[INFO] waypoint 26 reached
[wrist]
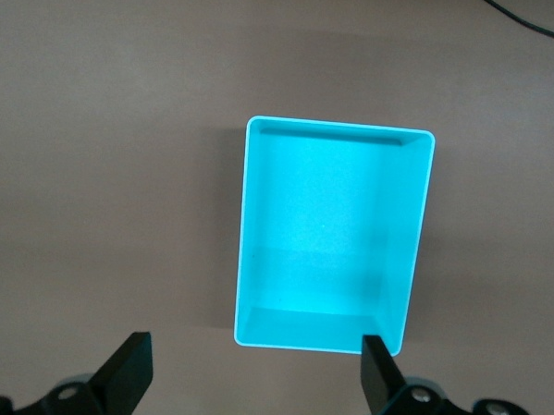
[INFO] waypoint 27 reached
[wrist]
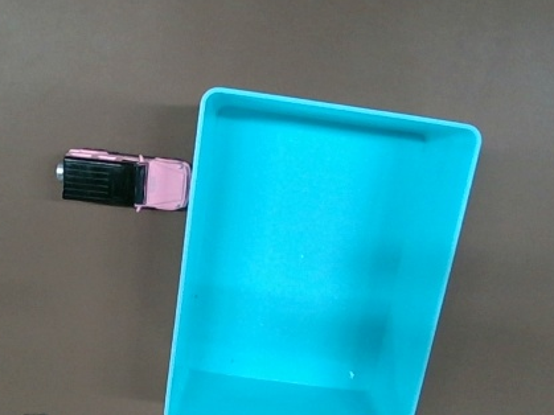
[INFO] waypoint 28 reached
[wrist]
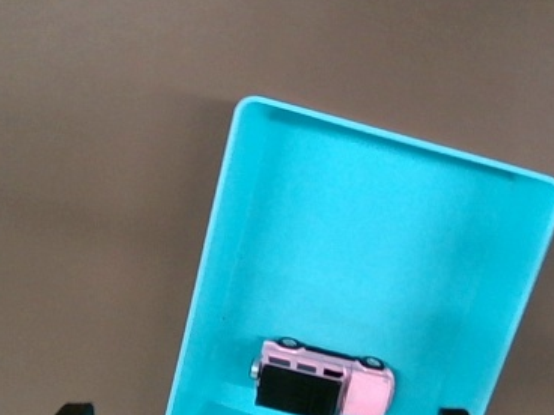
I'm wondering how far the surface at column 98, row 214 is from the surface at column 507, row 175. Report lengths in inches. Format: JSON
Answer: {"estimate_in": 14.8}
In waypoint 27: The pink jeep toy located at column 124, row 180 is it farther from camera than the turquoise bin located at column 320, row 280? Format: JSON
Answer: {"estimate": false}
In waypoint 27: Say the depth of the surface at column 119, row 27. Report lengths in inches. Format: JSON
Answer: {"estimate_in": 20.2}
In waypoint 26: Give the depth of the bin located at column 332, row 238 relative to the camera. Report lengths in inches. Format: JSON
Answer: {"estimate_in": 22.9}
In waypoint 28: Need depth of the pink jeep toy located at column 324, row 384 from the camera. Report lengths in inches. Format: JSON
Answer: {"estimate_in": 20.0}
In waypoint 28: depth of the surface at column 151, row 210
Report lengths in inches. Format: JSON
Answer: {"estimate_in": 21.8}
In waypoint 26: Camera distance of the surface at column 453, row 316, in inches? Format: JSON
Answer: {"estimate_in": 23.7}
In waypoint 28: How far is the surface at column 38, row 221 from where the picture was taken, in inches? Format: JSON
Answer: {"estimate_in": 22.6}
